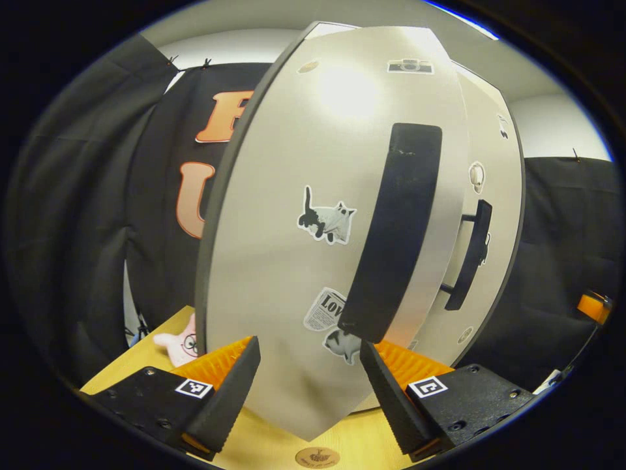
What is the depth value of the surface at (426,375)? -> 7.4 centimeters
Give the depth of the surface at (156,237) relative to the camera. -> 68.8 centimeters
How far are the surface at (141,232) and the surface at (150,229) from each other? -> 4.7 centimeters
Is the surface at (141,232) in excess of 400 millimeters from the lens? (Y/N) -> Y
